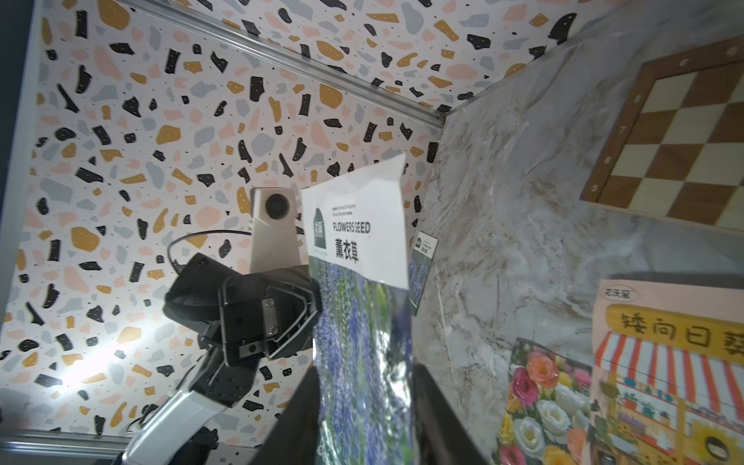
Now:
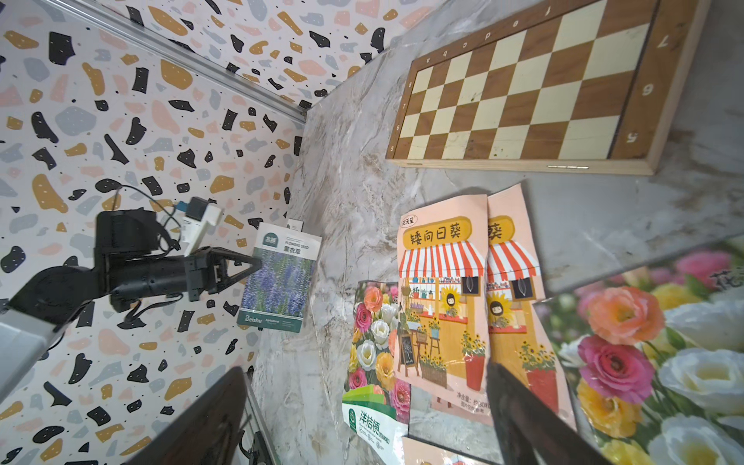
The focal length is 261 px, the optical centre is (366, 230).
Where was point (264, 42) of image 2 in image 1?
[413, 54]
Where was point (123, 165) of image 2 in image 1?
[289, 178]
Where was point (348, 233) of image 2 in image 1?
[502, 272]
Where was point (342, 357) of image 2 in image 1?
[489, 417]
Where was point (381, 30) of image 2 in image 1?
[570, 17]
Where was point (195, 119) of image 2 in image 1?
[342, 134]
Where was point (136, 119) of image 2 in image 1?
[300, 139]
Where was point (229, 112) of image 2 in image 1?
[370, 124]
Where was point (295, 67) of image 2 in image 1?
[441, 73]
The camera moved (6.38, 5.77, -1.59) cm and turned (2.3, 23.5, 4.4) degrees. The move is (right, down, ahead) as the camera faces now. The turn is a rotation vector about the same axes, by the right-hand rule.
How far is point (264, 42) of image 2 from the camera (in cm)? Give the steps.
In image 1: (413, 54)
Lens distortion: small, but non-square pixels can throw off triangulation
Depth ≈ 53.9 cm
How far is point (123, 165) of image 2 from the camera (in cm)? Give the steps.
In image 1: (289, 178)
Lens distortion: small
Without the rotation = (289, 178) rotated by (-2.3, -23.5, -4.4) degrees = (144, 190)
Disparity in y = 190 − 165 = 25 px
Pixels from centre = 190 − 230 = -40 px
Depth = (focal length × move down − pixels from centre × move ahead) / disparity = (261 × 5.77 − (-40) × (-1.59)) / 25 = (1505.97 − 63.6) / 25 = 1442.37 / 25 = 57.7 cm
